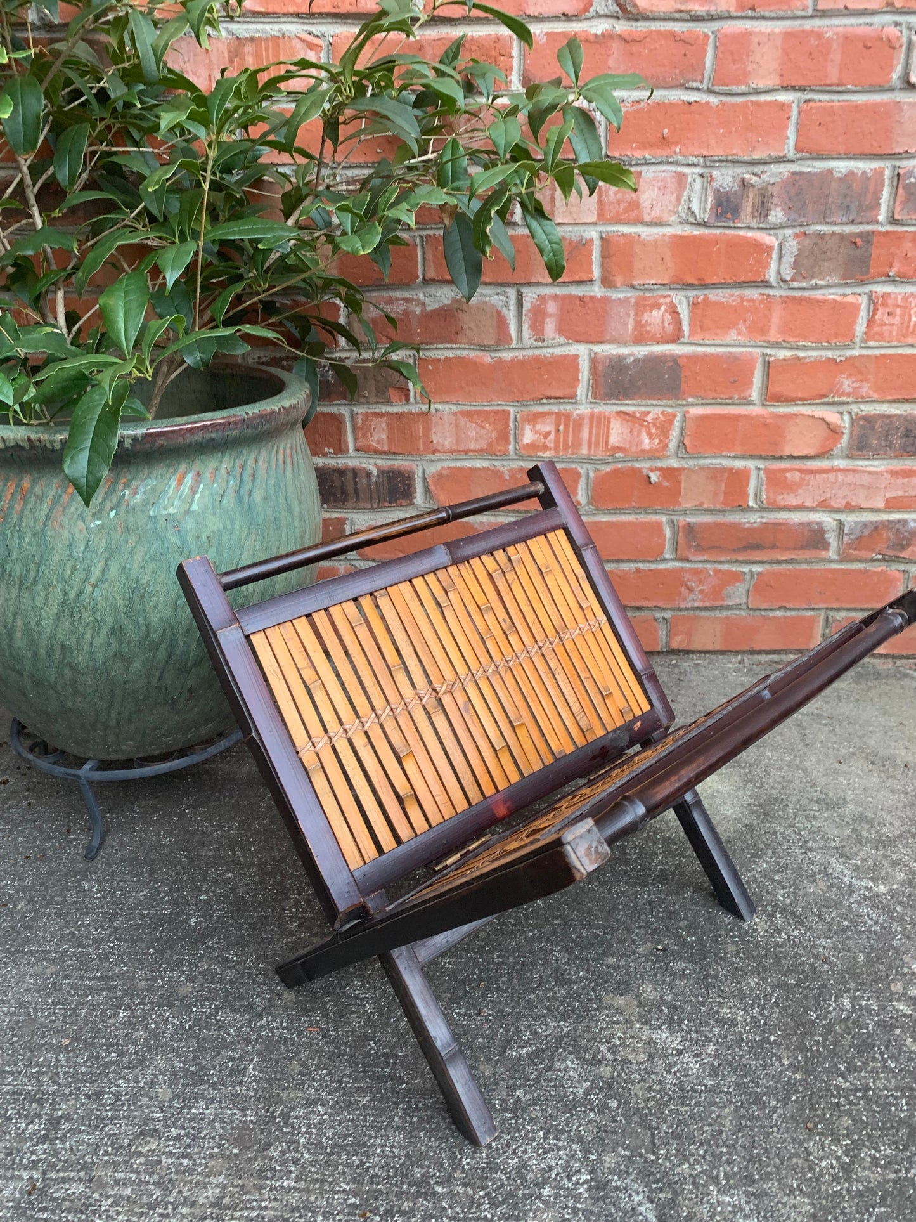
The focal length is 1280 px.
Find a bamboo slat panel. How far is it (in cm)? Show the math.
Position in the image: (445, 688)
Edge pixels: (298, 751), (606, 622)
Span in the image = √((606 - 298)² + (751 - 622)²) = 334 px
Actual span ≈ 32.4 cm
Depth = focal length × actual span / span in the image = 1280 × 32.4 / 334 = 124.2 cm
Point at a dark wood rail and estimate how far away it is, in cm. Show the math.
Position in the image: (376, 534)
Edge pixels: (220, 583), (542, 485)
Span in the image = √((542 - 220)² + (583 - 485)²) = 337 px
Actual span ≈ 32.9 cm
Depth = focal length × actual span / span in the image = 1280 × 32.9 / 337 = 125.0 cm
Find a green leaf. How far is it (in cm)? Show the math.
Position in the image: (92, 441)
Edge pixels: (83, 502), (101, 386)
Span in the image = √((101 - 83)² + (502 - 386)²) = 117 px
Actual span ≈ 10.3 cm
Depth = focal length × actual span / span in the image = 1280 × 10.3 / 117 = 112.7 cm
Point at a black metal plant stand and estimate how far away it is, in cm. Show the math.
Position in the image: (105, 772)
Edge pixels: (22, 758), (239, 738)
Span in the image = √((239 - 22)² + (758 - 738)²) = 218 px
Actual span ≈ 25.5 cm
Depth = focal length × actual span / span in the image = 1280 × 25.5 / 218 = 149.7 cm
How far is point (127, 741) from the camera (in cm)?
144.5
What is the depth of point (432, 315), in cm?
165.6
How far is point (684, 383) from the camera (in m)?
1.690
